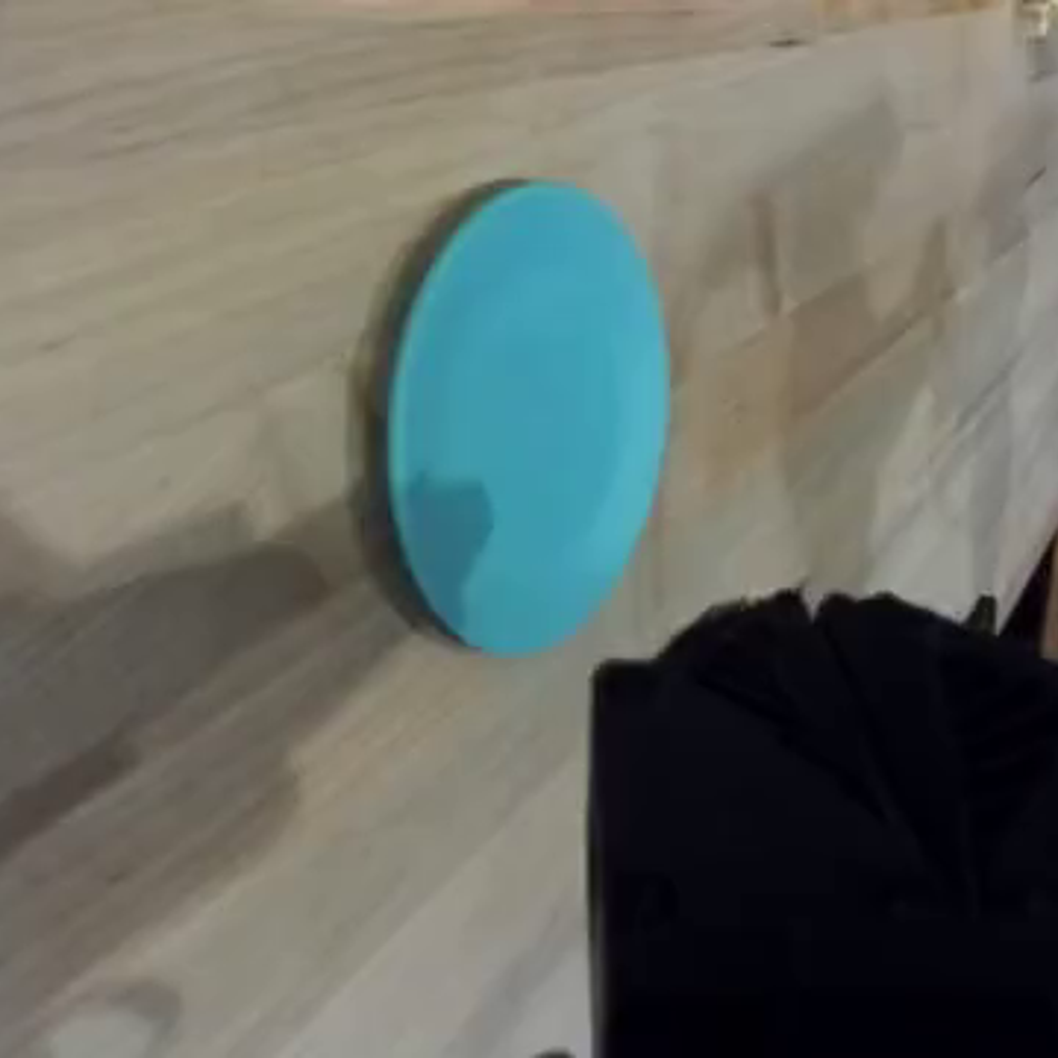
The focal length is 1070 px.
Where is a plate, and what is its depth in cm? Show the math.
Location: (527, 412)
Edge pixels: (501, 657), (532, 181)
Apparent size = √((532 - 501)² + (657 - 181)²) = 477 px
True size ≈ 11.3 cm
Depth = focal length · true size / apparent size = 1070 · 11.3 / 477 = 25.3 cm
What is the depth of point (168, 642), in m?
0.191
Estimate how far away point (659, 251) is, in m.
0.312
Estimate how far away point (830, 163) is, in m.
0.406
